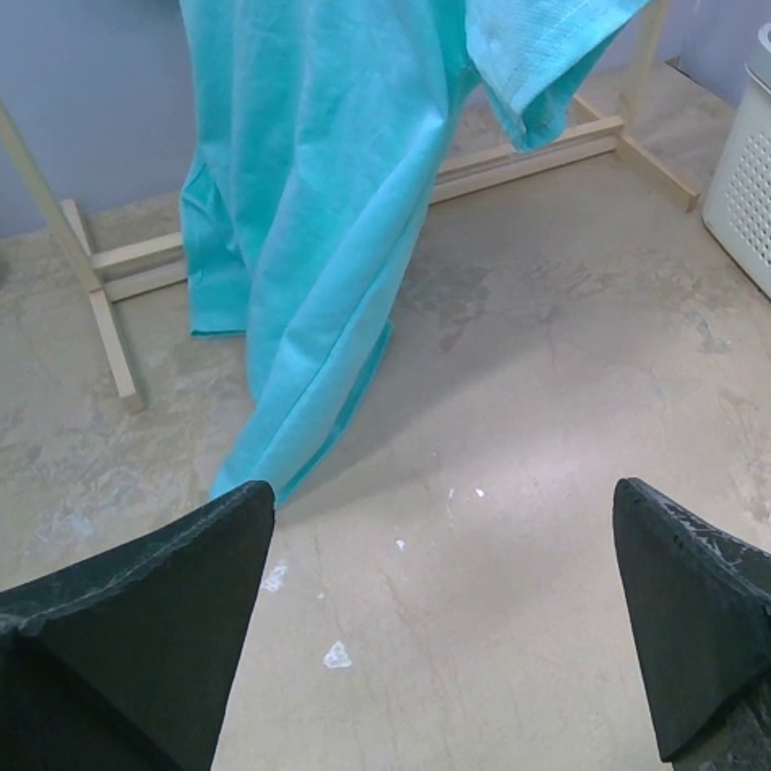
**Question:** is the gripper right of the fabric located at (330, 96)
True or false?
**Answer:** True

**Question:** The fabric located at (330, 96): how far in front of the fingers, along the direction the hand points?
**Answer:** Roughly 29.0 centimetres ahead of the tips.

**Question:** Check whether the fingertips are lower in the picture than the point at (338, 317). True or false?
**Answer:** True.

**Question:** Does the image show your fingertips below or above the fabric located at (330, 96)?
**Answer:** In the image, the fingertips are below the fabric located at (330, 96).

